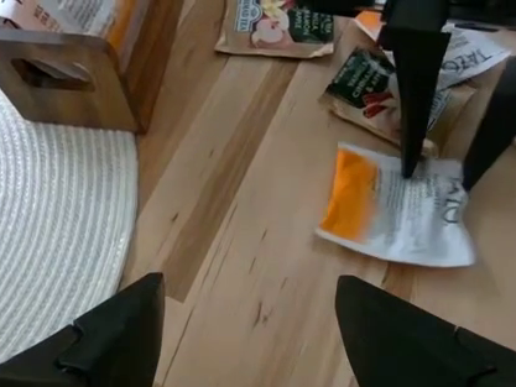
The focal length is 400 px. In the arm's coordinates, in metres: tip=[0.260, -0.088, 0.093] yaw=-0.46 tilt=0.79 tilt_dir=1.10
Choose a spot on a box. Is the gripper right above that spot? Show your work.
Box: pixel (72, 62)
Going straight down, the gripper lands at: (242, 347)
Offset right in the image ≈ -0.084 m
Offset up in the image ≈ 0.130 m
Image right, in the arm's axes = (cos(yaw), sin(yaw)) = (cos(-0.46), sin(-0.46)) = (0.896, -0.444)
Image up, in the arm's axes = (-sin(yaw), cos(yaw)) = (0.444, 0.896)
Move = offset right * image right + offset up * image up = -0.084 * (0.896, -0.444) + 0.130 * (0.444, 0.896) = (-0.018, 0.154) m
New position = tip + move = (0.260, -0.088) + (-0.018, 0.154) = (0.242, 0.066) m
Distance to move = sqrt((-0.018)^2 + 0.154^2) = 0.155 m
Lined up (within 0.02 m)? 0.155 >= 0.02, so no
